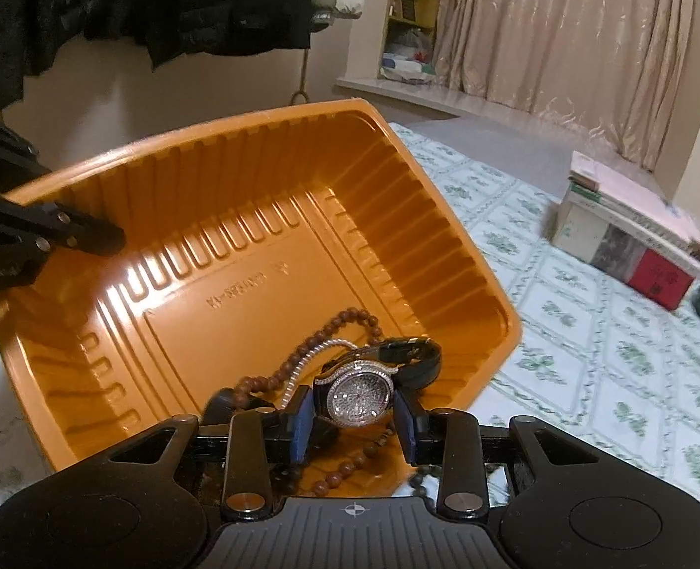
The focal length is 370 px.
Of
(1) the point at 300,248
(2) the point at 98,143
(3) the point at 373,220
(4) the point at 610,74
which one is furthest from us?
(4) the point at 610,74

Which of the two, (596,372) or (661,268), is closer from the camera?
(596,372)

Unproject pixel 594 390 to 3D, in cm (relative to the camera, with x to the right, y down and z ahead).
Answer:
(20.2, 8.5, 24.9)

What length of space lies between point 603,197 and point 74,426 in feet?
1.729

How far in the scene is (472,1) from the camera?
1.531 m

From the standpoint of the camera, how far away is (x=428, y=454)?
0.089 meters

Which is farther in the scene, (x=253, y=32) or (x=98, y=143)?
(x=98, y=143)

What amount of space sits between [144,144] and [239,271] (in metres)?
0.095

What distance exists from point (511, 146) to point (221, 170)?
826mm

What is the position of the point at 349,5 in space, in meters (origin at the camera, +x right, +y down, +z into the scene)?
(-0.005, -0.776, 0.816)

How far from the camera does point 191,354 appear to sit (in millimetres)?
184

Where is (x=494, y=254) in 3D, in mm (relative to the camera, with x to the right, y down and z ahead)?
(162, -34, 394)

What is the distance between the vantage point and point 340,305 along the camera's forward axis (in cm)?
24.3

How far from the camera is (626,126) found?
4.487 feet

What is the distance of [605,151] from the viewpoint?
1.342 metres

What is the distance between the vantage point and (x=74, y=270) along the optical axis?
0.520ft

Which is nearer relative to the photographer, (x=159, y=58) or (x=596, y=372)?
(x=596, y=372)

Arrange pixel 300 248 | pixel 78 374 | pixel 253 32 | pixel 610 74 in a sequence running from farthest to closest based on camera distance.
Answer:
pixel 610 74 > pixel 253 32 > pixel 300 248 > pixel 78 374

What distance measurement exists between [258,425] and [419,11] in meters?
2.433

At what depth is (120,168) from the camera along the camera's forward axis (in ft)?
0.474

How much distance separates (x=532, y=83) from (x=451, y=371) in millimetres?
1998

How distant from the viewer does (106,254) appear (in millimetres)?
163

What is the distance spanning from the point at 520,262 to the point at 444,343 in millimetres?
188
